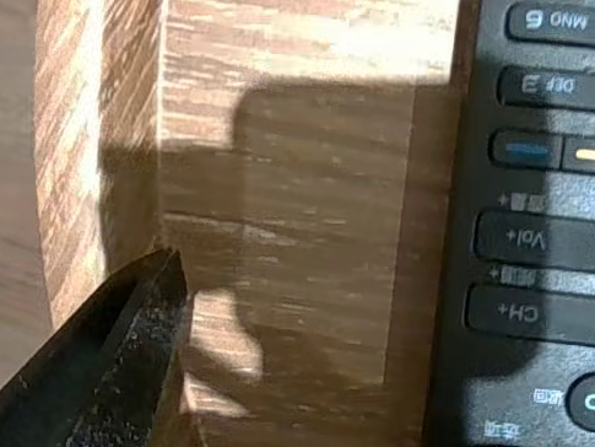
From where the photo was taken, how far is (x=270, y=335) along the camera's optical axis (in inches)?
5.36

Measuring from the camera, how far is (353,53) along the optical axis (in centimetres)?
13.4

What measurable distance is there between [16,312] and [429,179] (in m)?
0.760

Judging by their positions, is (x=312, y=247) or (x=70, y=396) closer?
(x=70, y=396)

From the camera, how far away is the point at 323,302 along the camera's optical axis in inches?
5.29

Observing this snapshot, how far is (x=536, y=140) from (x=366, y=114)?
0.112 ft

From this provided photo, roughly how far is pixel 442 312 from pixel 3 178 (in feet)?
2.576

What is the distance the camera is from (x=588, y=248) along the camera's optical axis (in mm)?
106

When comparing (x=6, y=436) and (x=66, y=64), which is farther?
(x=66, y=64)

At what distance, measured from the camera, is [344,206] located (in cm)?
13.4

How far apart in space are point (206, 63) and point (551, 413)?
79mm

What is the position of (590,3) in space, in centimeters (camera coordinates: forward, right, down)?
(10.7, 4.0, -3.0)

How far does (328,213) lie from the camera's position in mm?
135

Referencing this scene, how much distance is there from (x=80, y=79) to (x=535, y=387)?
3.29 inches

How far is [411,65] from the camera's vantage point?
13.2cm

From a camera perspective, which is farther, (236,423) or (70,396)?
(236,423)

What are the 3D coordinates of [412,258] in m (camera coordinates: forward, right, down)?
(0.131, 0.019, 0.006)

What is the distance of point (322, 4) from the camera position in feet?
0.444

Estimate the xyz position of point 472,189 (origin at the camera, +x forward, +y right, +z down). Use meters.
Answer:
(0.111, 0.025, -0.005)

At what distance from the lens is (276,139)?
137mm

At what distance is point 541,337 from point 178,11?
0.079 metres
